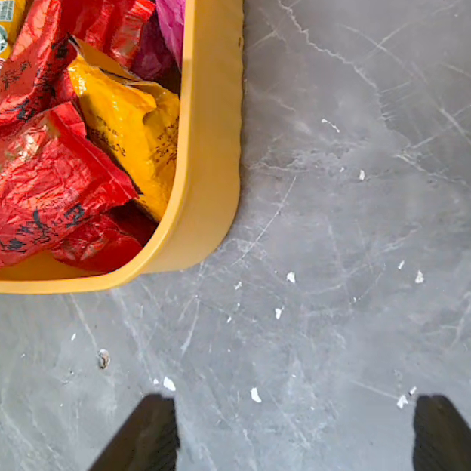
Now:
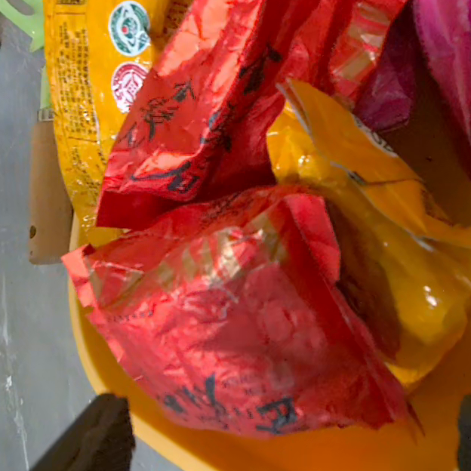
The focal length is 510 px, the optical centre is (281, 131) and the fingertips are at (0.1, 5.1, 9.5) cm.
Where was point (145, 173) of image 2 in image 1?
[3, 109]
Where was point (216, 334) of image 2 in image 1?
[33, 185]
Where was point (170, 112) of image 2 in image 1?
[17, 76]
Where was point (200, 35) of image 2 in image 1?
[32, 33]
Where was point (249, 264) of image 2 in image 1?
[43, 143]
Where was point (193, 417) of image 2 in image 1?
[29, 243]
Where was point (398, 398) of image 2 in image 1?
[130, 185]
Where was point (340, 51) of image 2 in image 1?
[117, 40]
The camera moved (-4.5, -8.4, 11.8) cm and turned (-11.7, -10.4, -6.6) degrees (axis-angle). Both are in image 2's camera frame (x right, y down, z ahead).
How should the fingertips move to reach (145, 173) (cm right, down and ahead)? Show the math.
Same point in image 1: (3, 109)
Lens distortion: small
With the camera's turn undone = (3, 109) rotated by (11.7, 10.4, 6.6) degrees = (116, -18)
Parallax in y = -18 - 173 = -191 px
Pixels from centre = -18 - 131 = -149 px
Depth = (focal length * move down - pixels from centre * move ahead) / parallax = (510 * (-8.4) - (-149) * 11.8) / (-191) = (-4284 - (-1758.2)) / (-191) = -2525.8 / (-191) = 13.2 cm
Right of the camera = (x - centre x) * depth / focal length = (145 - 281) * 13.2 / 510 = -3.5 cm
Down from the camera = (y - centre y) * depth / focal length = (173 - 131) * 13.2 / 510 = 1.1 cm
Offset = (right, down, depth) - fingertips = (-3.5, 1.1, 13.2) - (0.1, 5.1, 9.5) = (-3.6, -4.0, 3.7) cm
Between the fingers? no
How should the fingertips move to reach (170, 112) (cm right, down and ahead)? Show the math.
Same point in image 1: (17, 76)
Lens distortion: small
With the camera's turn undone = (17, 76) rotated by (11.7, 10.4, 6.6) degrees = (130, -50)
Parallax in y = -50 - 112 = -162 px
Pixels from centre = -50 - 131 = -181 px
Depth = (focal length * move down - pixels from centre * move ahead) / parallax = (510 * (-8.4) - (-181) * 11.8) / (-162) = (-4284 - (-2135.8)) / (-162) = -2148.2 / (-162) = 13.3 cm
Right of the camera = (x - centre x) * depth / focal length = (170 - 281) * 13.3 / 510 = -2.9 cm
Down from the camera = (y - centre y) * depth / focal length = (112 - 131) * 13.3 / 510 = -0.5 cm
Offset = (right, down, depth) - fingertips = (-2.9, -0.5, 13.3) - (0.1, 5.1, 9.5) = (-3.0, -5.6, 3.8) cm
Between the fingers? no
